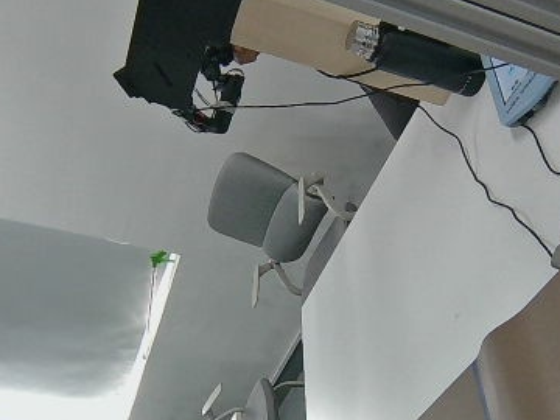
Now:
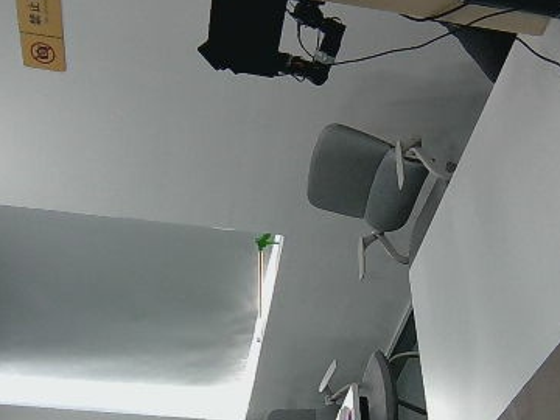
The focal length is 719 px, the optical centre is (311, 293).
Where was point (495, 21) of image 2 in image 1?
[401, 88]
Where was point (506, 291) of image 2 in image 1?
[391, 340]
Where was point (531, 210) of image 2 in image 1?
[420, 267]
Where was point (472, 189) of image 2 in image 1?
[368, 237]
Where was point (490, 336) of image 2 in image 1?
[374, 381]
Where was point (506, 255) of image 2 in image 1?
[394, 306]
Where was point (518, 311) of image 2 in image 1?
[401, 361]
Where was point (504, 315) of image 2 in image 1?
[388, 362]
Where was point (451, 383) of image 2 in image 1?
out of view
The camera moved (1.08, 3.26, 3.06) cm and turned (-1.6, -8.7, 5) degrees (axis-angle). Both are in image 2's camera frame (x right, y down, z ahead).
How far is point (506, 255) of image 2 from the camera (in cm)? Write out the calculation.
Match in image 1: (394, 306)
Lens distortion: small
Without the rotation = (394, 306) rotated by (1.6, 8.7, -5) degrees = (507, 274)
Shift in y = 274 - 255 = 19 px
Pixels from centre = 274 - 293 = -19 px
Depth = (focal length · move down - pixels from centre · move ahead) / shift = (719 · 3.26 - (-19) · 3.06) / 19 = (2343.94 - (-58.14)) / 19 = 2402.08 / 19 = 126.4 cm
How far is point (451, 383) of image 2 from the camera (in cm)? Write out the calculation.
Match in image 1: out of view, so can't triangulate
Estimated depth ≈ 144.9 cm
